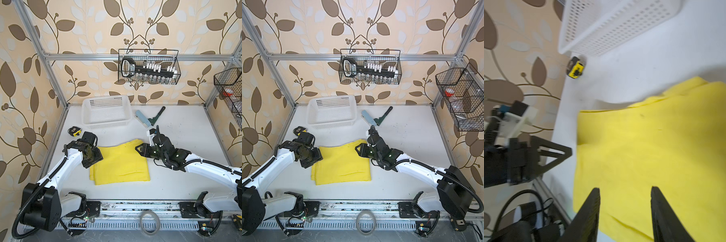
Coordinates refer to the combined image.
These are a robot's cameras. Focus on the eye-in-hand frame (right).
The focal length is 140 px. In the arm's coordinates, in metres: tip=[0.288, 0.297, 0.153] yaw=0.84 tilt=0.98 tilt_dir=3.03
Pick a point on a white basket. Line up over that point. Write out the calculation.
White basket: at (615, 27)
Spot straight below the gripper: (684, 178)
Gap right in the image ≈ -0.095 m
Gap up in the image ≈ 0.281 m
Image right, in the arm's axes = (cos(yaw), sin(yaw)) = (cos(0.84), sin(0.84)) = (0.667, 0.745)
Image up, in the arm's axes = (-sin(yaw), cos(yaw)) = (-0.745, 0.667)
Move = gap right × image right + gap up × image up = -0.095 × (0.667, 0.745) + 0.281 × (-0.745, 0.667) = (-0.273, 0.117) m
New position = tip + move = (0.288, 0.297) + (-0.273, 0.117) = (0.015, 0.414) m
Distance to move = √((-0.273)² + 0.117²) = 0.297 m
Lined up to begin with (within 0.02 m)? 0.297 ≥ 0.02, so no
